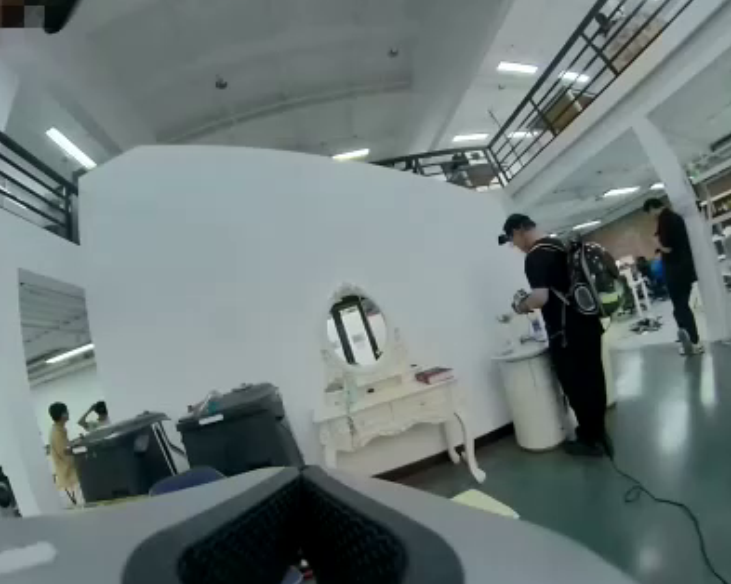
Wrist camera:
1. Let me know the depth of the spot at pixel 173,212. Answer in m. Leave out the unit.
2.120
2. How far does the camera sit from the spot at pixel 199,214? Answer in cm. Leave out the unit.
215.8
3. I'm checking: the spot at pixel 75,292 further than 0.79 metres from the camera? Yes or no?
Yes.
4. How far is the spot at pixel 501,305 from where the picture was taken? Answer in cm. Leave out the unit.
247.1
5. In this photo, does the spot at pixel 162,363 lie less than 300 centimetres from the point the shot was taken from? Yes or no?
Yes.
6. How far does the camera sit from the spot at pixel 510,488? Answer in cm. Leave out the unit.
149.2
